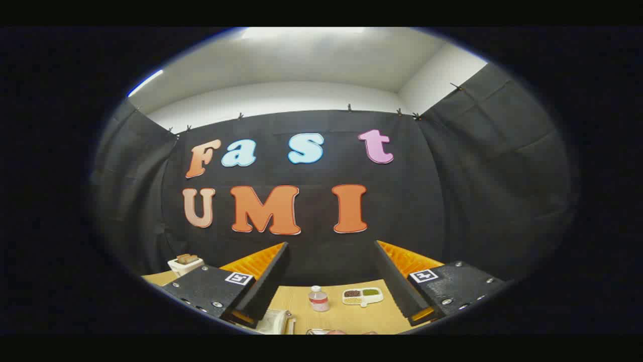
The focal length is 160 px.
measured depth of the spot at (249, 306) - 3 in
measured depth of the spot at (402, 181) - 29 in
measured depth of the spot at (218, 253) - 30 in
